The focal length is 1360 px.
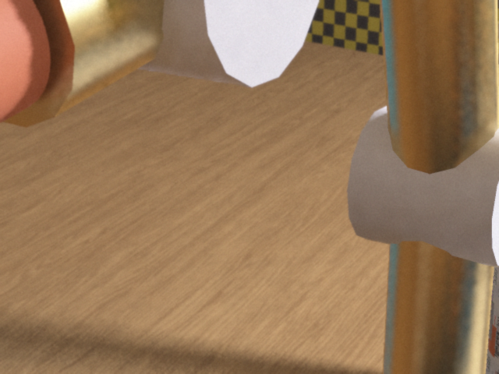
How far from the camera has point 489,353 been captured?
2.610 ft

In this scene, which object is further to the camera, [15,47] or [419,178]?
[419,178]

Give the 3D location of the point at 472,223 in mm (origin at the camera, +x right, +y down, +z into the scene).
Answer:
(106, 17, 644)

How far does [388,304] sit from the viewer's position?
699 mm

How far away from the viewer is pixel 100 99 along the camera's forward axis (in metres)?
4.038

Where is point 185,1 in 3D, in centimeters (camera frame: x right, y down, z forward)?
(-1.7, -4.9, 36.0)

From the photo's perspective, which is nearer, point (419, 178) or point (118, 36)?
point (118, 36)

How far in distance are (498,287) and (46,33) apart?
0.486 metres

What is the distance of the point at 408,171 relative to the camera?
65.8 cm

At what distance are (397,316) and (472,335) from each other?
0.126 ft

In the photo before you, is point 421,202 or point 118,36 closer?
point 118,36

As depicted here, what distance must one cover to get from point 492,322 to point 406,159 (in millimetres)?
173

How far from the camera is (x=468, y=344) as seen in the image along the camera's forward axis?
2.254 ft

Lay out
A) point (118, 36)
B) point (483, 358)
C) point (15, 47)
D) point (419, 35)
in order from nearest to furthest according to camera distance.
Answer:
point (15, 47) < point (118, 36) < point (419, 35) < point (483, 358)

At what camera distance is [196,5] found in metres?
0.359

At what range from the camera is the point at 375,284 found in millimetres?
2713

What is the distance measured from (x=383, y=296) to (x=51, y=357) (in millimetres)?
674

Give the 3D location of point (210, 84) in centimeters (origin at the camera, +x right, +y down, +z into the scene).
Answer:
(-12.0, -31.8, 423.1)

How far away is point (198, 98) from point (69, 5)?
374.0 centimetres

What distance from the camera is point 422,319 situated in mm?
682

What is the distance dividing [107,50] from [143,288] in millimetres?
2342

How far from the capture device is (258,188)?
3271 millimetres

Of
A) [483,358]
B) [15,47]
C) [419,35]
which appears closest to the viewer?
[15,47]
